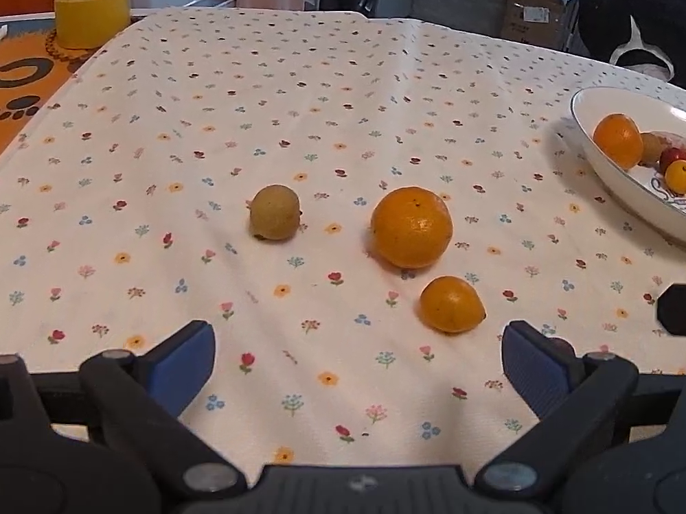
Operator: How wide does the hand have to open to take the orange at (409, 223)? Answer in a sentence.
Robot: That'd be about 39 millimetres.
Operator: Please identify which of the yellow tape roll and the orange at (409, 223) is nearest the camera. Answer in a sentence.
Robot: The closer one is the orange.
